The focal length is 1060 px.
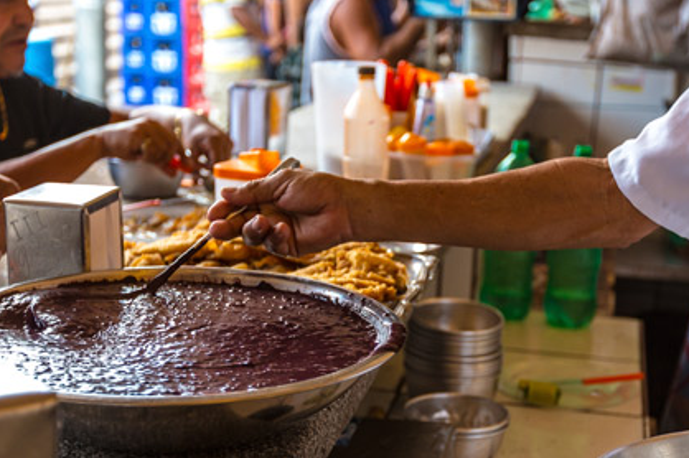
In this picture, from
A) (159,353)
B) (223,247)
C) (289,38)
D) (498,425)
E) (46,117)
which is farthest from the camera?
(289,38)

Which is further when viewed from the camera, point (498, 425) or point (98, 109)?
point (98, 109)

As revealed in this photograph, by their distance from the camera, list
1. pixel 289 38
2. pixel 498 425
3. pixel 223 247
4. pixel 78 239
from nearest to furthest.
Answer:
pixel 78 239 < pixel 223 247 < pixel 498 425 < pixel 289 38

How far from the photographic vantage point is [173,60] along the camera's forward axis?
9.31 meters

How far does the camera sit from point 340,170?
2.95 meters

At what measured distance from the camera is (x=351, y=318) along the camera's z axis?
5.15 feet

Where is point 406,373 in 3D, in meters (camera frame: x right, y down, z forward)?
(0.18, 0.42, 3.05)

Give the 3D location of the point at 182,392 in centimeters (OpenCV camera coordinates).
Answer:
(-19, 19, 124)

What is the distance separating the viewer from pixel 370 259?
2.11 m

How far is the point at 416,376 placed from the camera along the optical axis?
2926mm

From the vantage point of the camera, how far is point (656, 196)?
1.78 m

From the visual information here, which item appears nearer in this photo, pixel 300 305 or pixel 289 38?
pixel 300 305

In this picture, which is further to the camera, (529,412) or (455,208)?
(529,412)

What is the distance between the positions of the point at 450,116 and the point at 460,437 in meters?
1.20

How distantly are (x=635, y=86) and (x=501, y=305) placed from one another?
2.91 metres

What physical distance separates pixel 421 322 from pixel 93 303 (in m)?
1.45

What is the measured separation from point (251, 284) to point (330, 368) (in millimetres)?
403

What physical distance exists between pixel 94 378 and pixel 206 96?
7538mm

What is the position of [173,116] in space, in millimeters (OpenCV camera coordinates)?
(-501, -330, 3211)

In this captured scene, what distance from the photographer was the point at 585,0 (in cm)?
775

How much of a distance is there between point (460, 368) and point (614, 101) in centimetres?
397

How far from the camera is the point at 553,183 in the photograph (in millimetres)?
1802

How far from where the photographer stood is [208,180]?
3.05m
